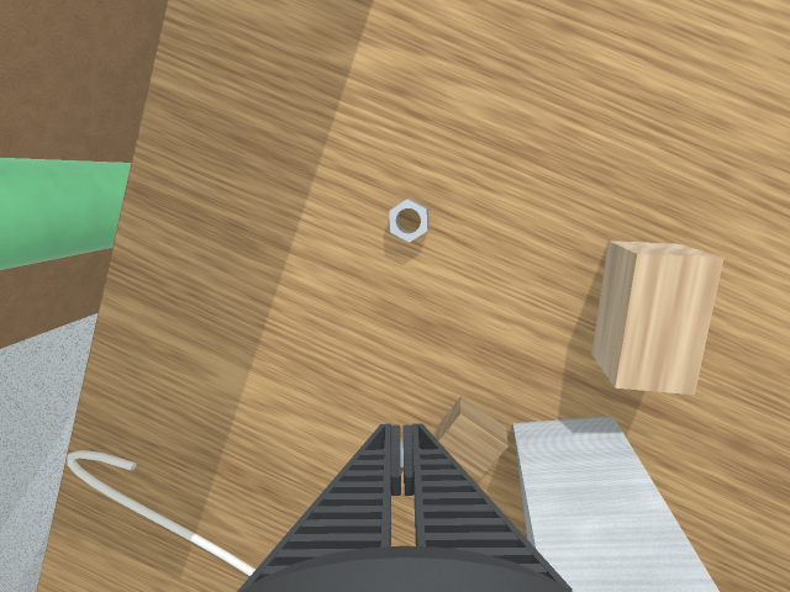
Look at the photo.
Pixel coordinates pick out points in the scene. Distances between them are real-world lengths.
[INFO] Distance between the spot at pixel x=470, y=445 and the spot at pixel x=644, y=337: 10.5 centimetres
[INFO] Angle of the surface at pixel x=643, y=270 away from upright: 90°
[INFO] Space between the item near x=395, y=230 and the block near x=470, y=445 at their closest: 9.5 centimetres
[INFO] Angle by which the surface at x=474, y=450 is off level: 0°
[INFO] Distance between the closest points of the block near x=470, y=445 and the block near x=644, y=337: 6.4 centimetres
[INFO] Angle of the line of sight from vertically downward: 17°
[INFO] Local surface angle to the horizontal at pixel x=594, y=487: 90°
